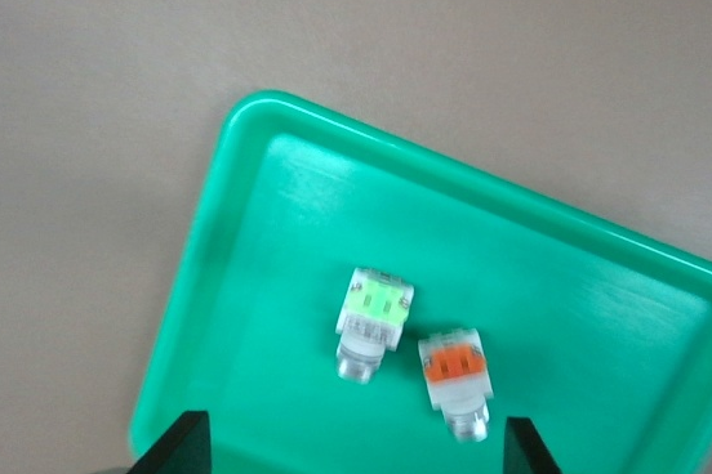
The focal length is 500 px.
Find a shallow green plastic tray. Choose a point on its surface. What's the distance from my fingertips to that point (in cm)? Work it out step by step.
Where the fingertips would meet: pixel (358, 445), depth ≈ 16.4 cm
Shallow green plastic tray: pixel (296, 150), depth ≈ 29.8 cm
Ahead = object depth - fingertip depth = 29.8 - 16.4 = 13.4 cm
Right of the fingertips ≈ -4.6 cm
Down from the fingertips ≈ -12.6 cm
Straight-line distance = √(ahead² + right² + down²) = √(13.4² + (-4.6)² + (-12.6)²) = 19.0 cm
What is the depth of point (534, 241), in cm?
30.5
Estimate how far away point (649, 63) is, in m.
0.28
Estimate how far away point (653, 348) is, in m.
0.32
